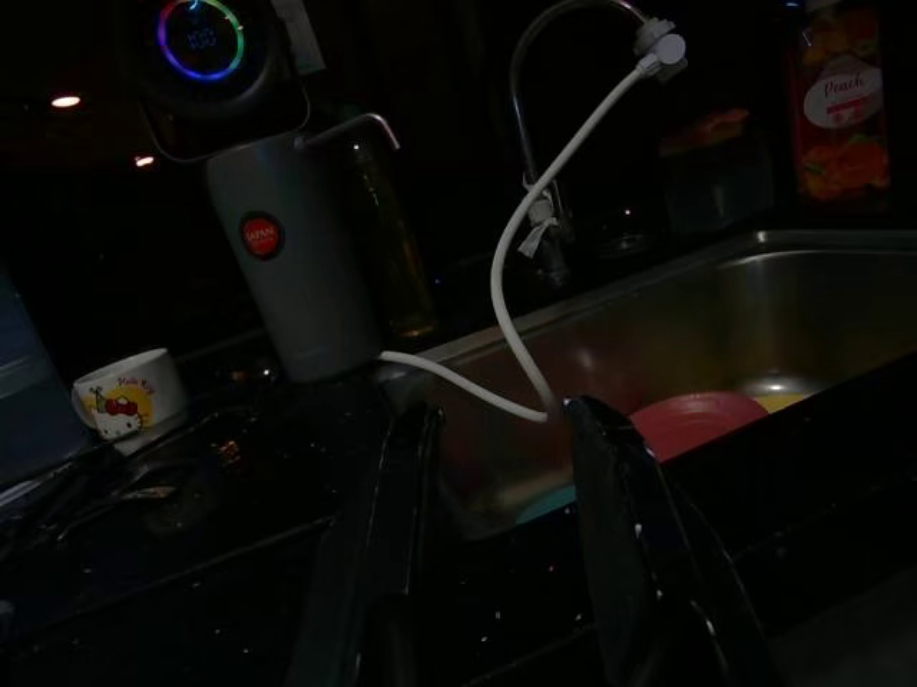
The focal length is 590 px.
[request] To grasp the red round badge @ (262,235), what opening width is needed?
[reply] The true width of the red round badge @ (262,235) is 4.1cm.
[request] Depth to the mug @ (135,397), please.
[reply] In camera coordinates, the mug @ (135,397) has a depth of 54.9cm.
